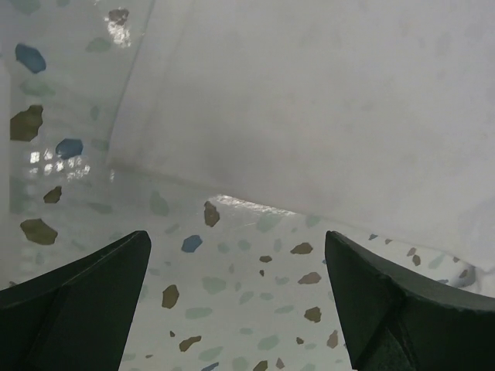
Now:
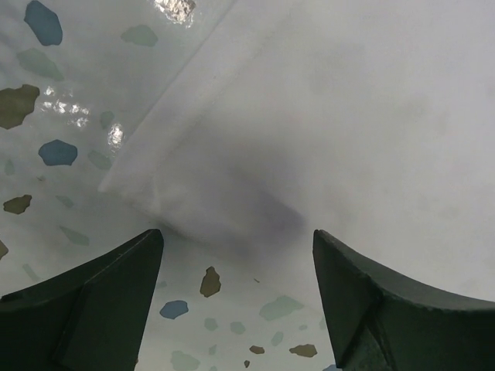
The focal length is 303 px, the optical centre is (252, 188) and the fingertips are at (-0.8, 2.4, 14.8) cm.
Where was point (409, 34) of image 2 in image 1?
out of view
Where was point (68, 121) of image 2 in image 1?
[69, 122]
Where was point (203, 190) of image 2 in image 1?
[180, 142]
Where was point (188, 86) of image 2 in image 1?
[143, 70]
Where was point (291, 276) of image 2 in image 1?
[269, 190]
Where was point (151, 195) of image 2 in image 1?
[146, 156]
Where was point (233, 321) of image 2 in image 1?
[239, 241]
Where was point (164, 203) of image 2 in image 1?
[156, 161]
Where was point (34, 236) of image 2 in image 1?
[72, 217]
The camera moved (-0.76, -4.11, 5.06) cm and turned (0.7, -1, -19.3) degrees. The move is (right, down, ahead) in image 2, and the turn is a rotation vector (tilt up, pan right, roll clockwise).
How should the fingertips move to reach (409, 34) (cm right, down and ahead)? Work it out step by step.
Match in image 1: out of view, so can't triangulate
Depth ~ 13.9 cm
Right of the camera ~ 7.3 cm
Down from the camera ~ -7.2 cm
Offset = (right, down, depth) - fingertips = (7.3, -7.2, 13.9) - (-0.8, 2.4, 14.8) = (8.1, -9.6, -0.9) cm
If I closed now, would that point be between the fingertips? no
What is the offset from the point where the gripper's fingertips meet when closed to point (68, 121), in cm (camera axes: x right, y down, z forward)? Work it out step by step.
Match in image 1: (69, 122)
Lens distortion: small
Without the rotation = (69, 122) rotated by (-0.7, 1, 19.3) degrees = (108, 71)
Parallax in y = 71 - 121 = -50 px
Pixels from centre = 71 - 188 = -117 px
Depth = (focal length * move down - pixels from centre * move ahead) / parallax = (303 * (-4.11) - (-117) * 5.06) / (-50) = (-1245.33 - (-592.02)) / (-50) = -653.31 / (-50) = 13.1 cm
Right of the camera = (x - centre x) * depth / focal length = (68 - 252) * 13.1 / 303 = -8.0 cm
Down from the camera = (y - centre y) * depth / focal length = (121 - 188) * 13.1 / 303 = -2.9 cm
Offset = (right, down, depth) - fingertips = (-8.0, -2.9, 13.1) - (-0.8, 2.4, 14.8) = (-7.2, -5.3, -1.7) cm
If I closed now, would that point be between the fingertips? no
